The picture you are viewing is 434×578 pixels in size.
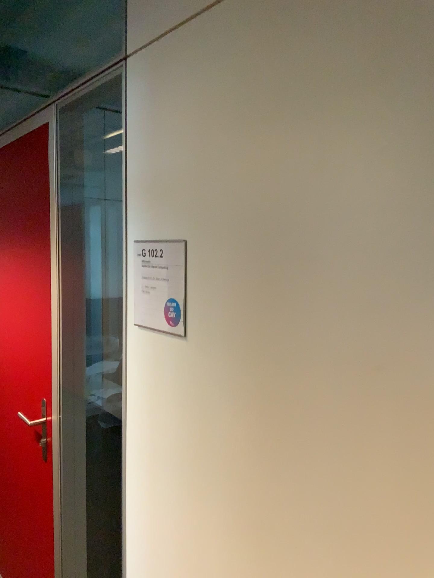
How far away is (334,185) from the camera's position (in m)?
0.73

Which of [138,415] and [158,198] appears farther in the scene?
[138,415]

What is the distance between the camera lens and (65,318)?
1641mm

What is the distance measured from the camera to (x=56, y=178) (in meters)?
1.62

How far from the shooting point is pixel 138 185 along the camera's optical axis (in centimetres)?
117

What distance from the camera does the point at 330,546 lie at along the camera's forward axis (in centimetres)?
76

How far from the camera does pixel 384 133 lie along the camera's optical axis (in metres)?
0.66

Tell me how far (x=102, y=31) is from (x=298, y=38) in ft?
9.04

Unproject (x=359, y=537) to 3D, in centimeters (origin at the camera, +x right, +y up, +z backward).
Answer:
(21, -38, -71)

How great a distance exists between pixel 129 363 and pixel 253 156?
0.64 metres

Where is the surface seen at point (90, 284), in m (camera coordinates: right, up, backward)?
(-0.44, -0.01, -1.68)

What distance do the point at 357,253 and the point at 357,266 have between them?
20 mm

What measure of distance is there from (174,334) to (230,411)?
0.23 m

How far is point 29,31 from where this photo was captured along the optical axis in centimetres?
301

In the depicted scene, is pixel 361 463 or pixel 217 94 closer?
pixel 361 463

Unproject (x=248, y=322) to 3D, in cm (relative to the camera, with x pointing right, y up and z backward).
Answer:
(6, -7, -89)

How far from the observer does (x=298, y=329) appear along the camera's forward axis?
80 cm

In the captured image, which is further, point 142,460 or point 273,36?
point 142,460

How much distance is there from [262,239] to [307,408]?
0.98ft

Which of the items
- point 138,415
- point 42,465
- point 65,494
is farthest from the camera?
point 42,465

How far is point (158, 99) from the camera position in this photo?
1104 mm

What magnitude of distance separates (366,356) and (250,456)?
1.09ft

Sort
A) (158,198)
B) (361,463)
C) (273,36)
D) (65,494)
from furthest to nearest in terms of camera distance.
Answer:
(65,494)
(158,198)
(273,36)
(361,463)
